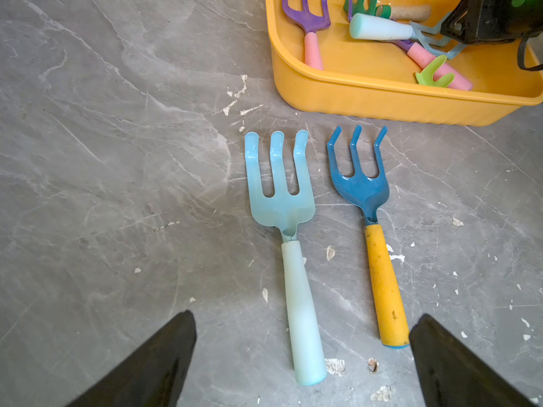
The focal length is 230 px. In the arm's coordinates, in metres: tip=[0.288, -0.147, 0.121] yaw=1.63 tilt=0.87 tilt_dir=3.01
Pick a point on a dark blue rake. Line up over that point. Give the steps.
Dark blue rake: at (359, 182)
Where the gripper would land: (269, 309)
Offset right in the image ≈ 0.092 m
Offset up in the image ≈ 0.120 m
Image right, in the arm's axes = (cos(yaw), sin(yaw)) = (cos(1.63), sin(1.63)) = (-0.059, 0.998)
Image up, in the arm's axes = (-sin(yaw), cos(yaw)) = (-0.998, -0.059)
Move = offset right × image right + offset up × image up = 0.092 × (-0.059, 0.998) + 0.120 × (-0.998, -0.059) = (-0.125, 0.085) m
New position = tip + move = (0.288, -0.147) + (-0.125, 0.085) = (0.163, -0.062) m
Distance to move = √((-0.125)² + 0.085²) = 0.151 m
Lined up before moving (within 0.02 m)? 0.151 ≥ 0.02, so no
